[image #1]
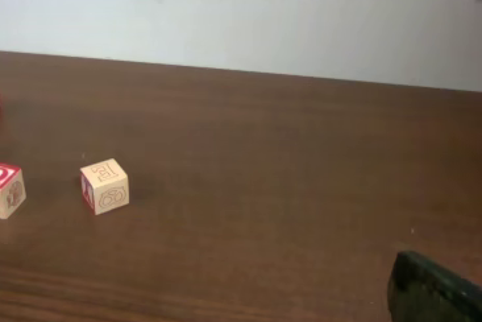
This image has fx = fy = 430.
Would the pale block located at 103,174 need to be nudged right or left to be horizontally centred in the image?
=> Right
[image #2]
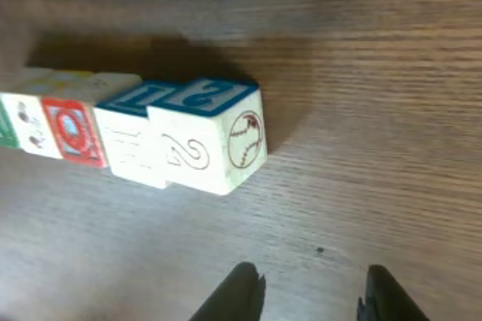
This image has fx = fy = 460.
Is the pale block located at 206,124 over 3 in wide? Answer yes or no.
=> No
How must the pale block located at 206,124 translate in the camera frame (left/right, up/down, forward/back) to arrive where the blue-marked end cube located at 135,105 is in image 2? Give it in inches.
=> Left: 1.3 in / up: 0.3 in / forward: 1.0 in
